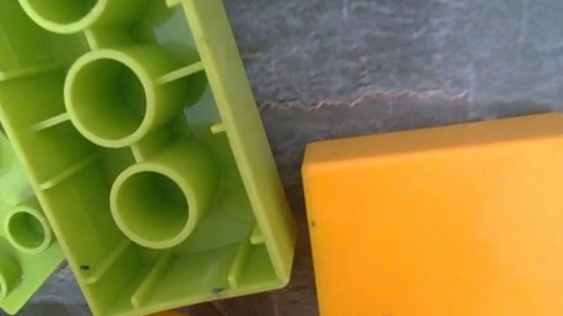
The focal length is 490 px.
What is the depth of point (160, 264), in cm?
8.6
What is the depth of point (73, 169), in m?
0.076
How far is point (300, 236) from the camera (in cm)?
9.0
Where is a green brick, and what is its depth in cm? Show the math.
Position in the image: (94, 24)
Opposite edges: (7, 132), (239, 56)
Span in the image = sqrt((239 - 7)**2 + (132 - 56)**2) = 244 px
Actual span ~ 3.4 cm
Distance = focal length * actual span / span in the image = 490 * 3.4 / 244 = 6.8 cm
